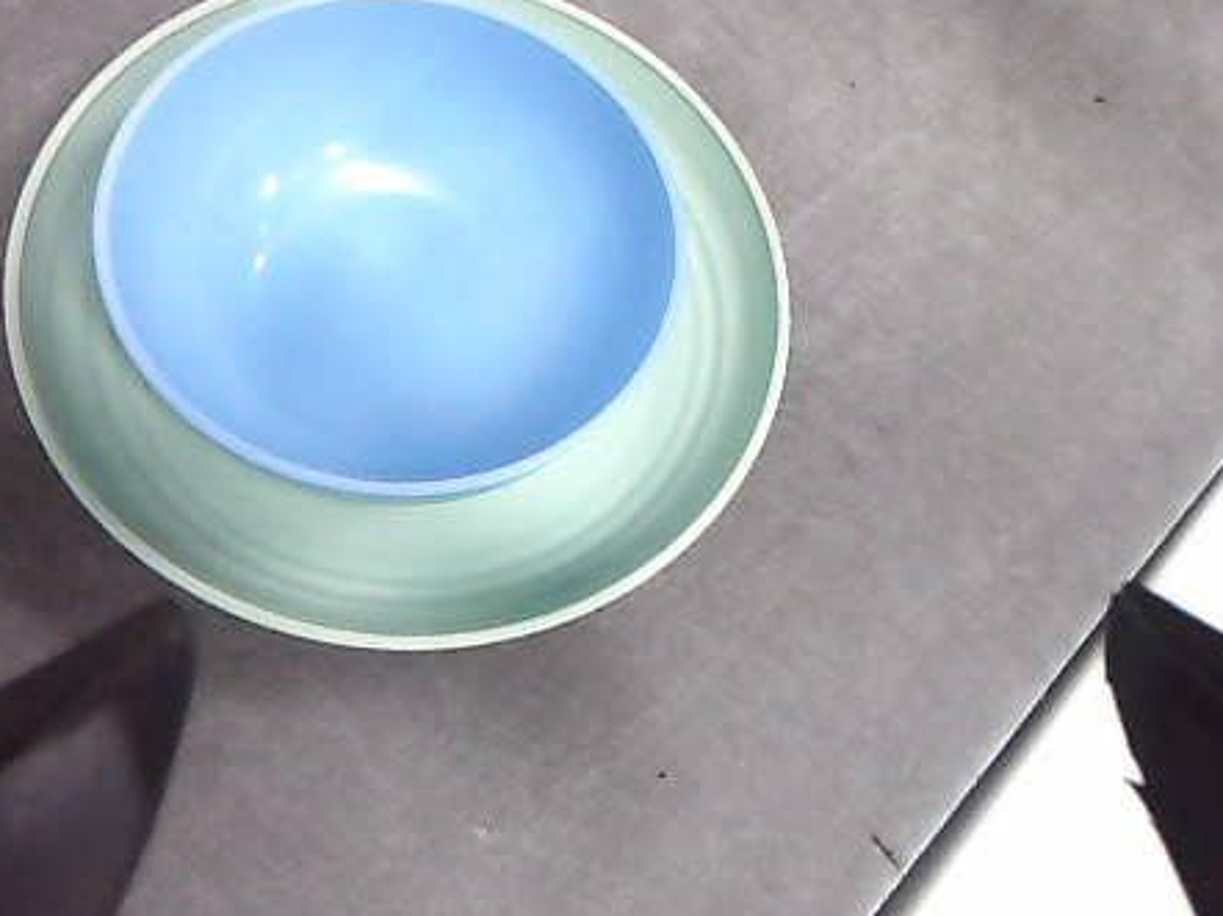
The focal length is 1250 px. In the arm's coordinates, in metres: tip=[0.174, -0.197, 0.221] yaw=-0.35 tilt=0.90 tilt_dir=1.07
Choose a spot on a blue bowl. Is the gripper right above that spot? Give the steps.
Blue bowl: pixel (385, 225)
Spot straight below the gripper: (502, 883)
Error right in the image ≈ -0.045 m
Error up in the image ≈ 0.166 m
Image right, in the arm's axes = (cos(yaw), sin(yaw)) = (cos(-0.35), sin(-0.35)) = (0.939, -0.343)
Image up, in the arm's axes = (-sin(yaw), cos(yaw)) = (0.343, 0.939)
Move = error right × image right + error up × image up = -0.045 × (0.939, -0.343) + 0.166 × (0.343, 0.939) = (0.015, 0.171) m
Goal = tip + move = (0.174, -0.197) + (0.015, 0.171) = (0.189, -0.026) m
Length of the move = √(0.015² + 0.171²) = 0.172 m
Lined up (within 0.02 m)? 0.172 ≥ 0.02, so no
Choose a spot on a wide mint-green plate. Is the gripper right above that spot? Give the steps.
Wide mint-green plate: pixel (507, 560)
Spot straight below the gripper: (502, 883)
Error right in the image ≈ -0.006 m
Error up in the image ≈ 0.066 m
Image right, in the arm's axes = (cos(yaw), sin(yaw)) = (cos(-0.35), sin(-0.35)) = (0.939, -0.343)
Image up, in the arm's axes = (-sin(yaw), cos(yaw)) = (0.343, 0.939)
Move = error right × image right + error up × image up = -0.006 × (0.939, -0.343) + 0.066 × (0.343, 0.939) = (0.017, 0.064) m
Goal = tip + move = (0.174, -0.197) + (0.017, 0.064) = (0.191, -0.133) m
Length of the move = √(0.017² + 0.064²) = 0.066 m
Lined up (within 0.02 m)? 0.066 ≥ 0.02, so no
